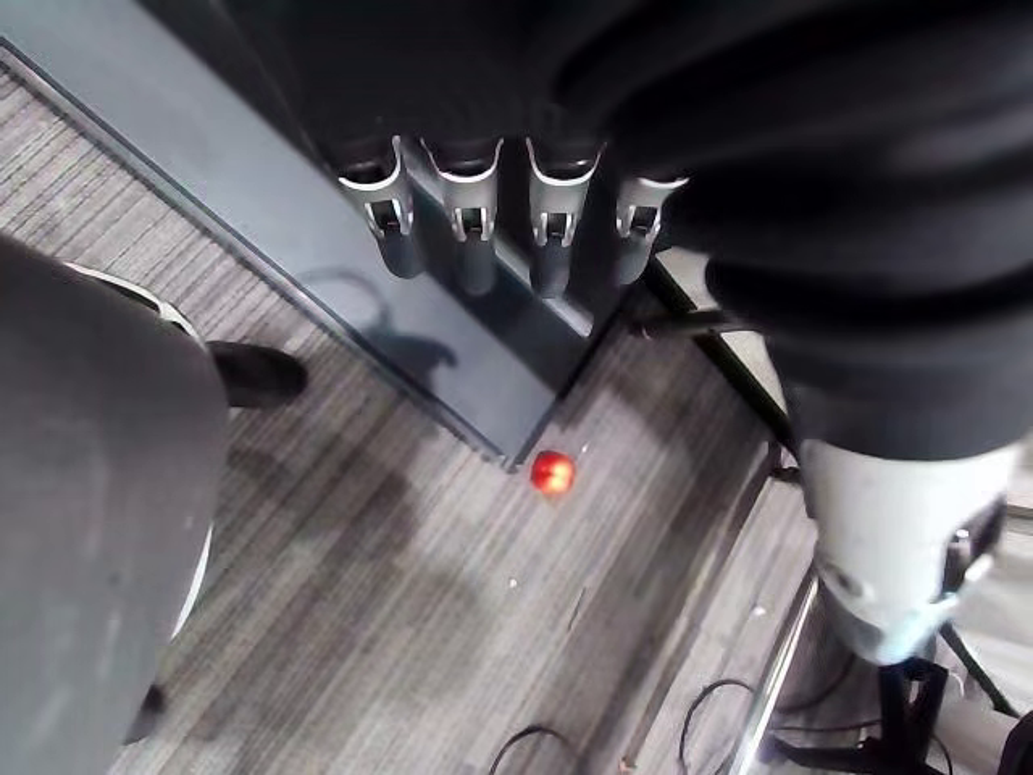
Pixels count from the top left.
Width of the small red ball greater than 5 cm? Return a boolean.
Answer:
true
What distance separates the small red ball from the camera? Reply in plain English.
Answer:
Close to 66 cm.
